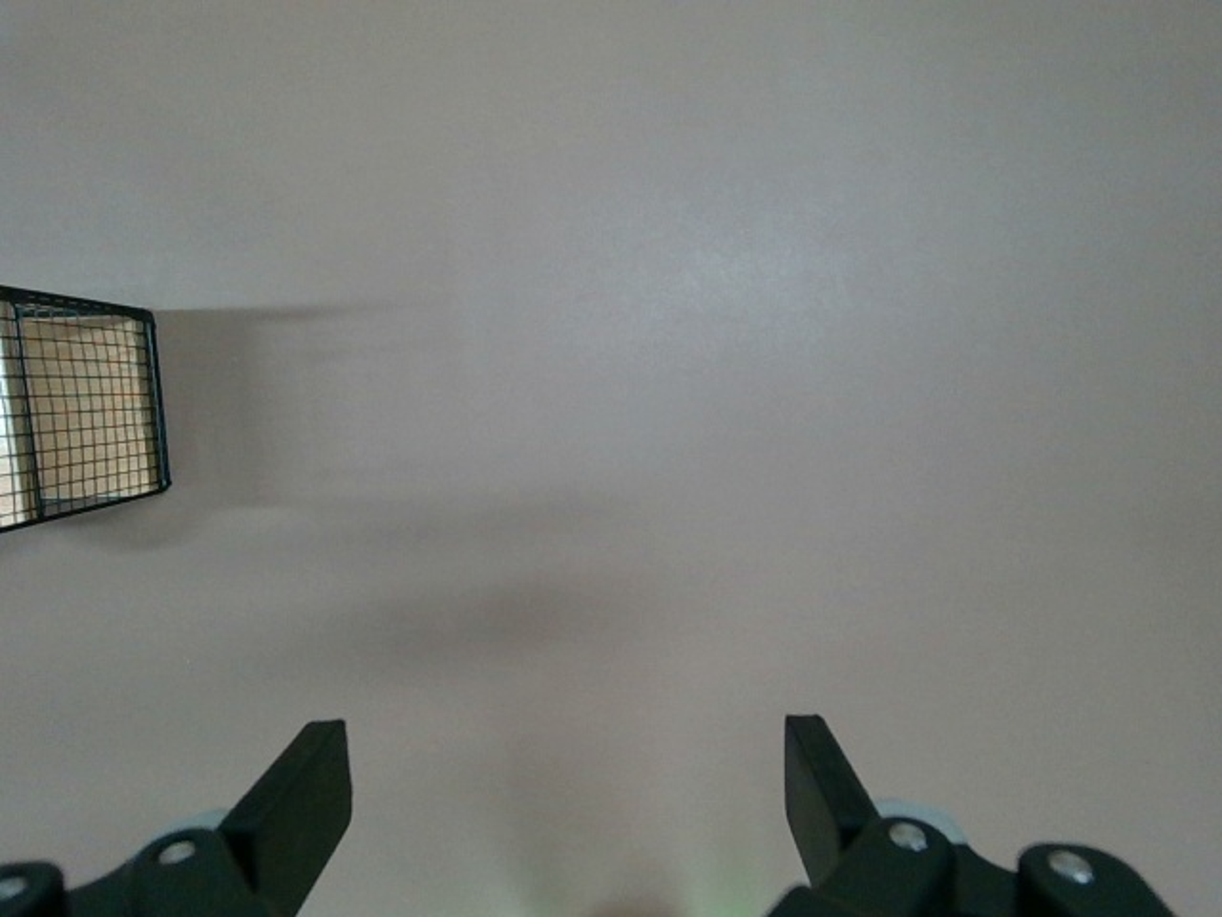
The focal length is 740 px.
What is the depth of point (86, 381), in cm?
55.7
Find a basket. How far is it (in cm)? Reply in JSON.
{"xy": [79, 411], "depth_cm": 55.1}
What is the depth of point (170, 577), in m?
0.66
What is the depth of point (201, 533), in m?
0.65
